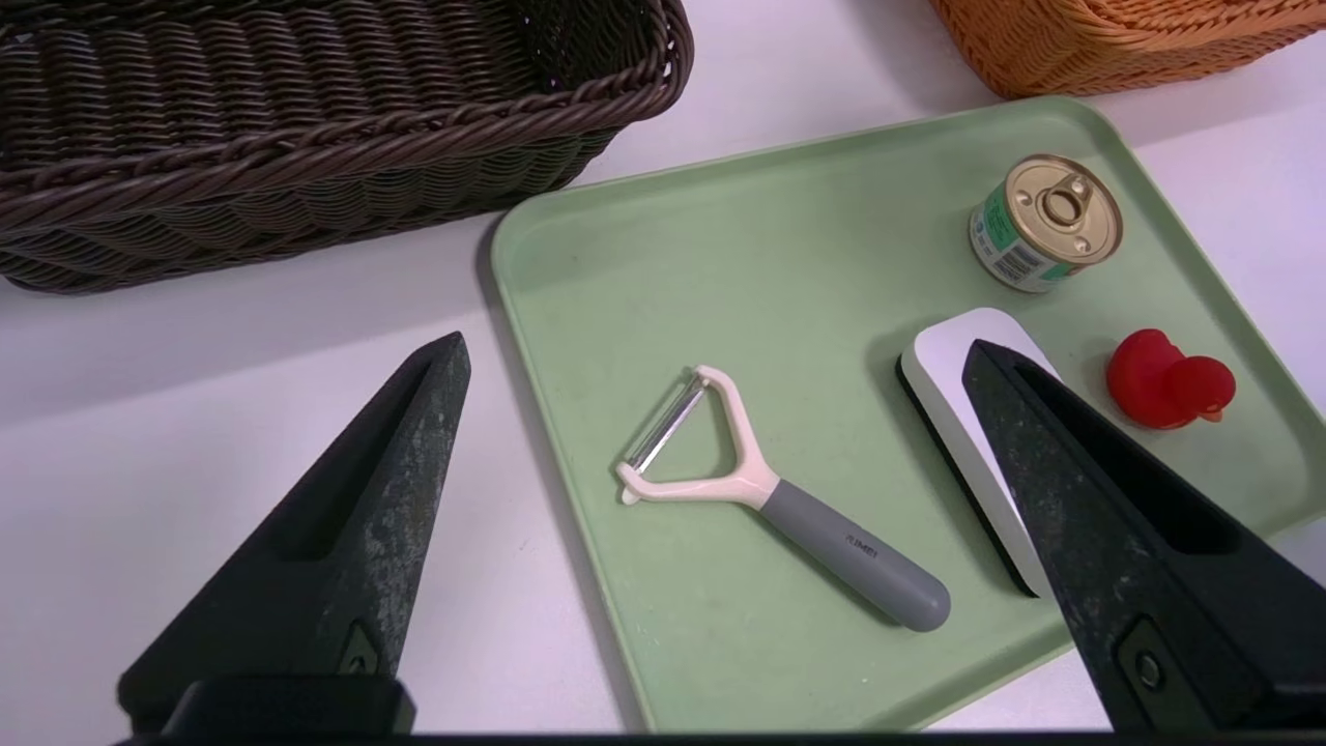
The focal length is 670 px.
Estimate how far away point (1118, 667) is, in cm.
8.1
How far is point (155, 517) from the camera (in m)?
0.246
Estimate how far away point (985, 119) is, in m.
0.396
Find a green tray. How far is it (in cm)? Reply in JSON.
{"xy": [761, 265], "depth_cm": 33.2}
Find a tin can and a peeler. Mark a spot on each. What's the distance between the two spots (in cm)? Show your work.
Tin can: pixel (1047, 224), depth ~ 33.2 cm
Peeler: pixel (909, 594), depth ~ 26.2 cm
Offset in the image plane ~ 18.8 cm
Depth offset = 33.2 - 26.2 = 7.0 cm
Straight-line distance = sqrt(offset in the image plane**2 + depth offset**2) = sqrt(18.8**2 + 7.0**2) = 20.1 cm
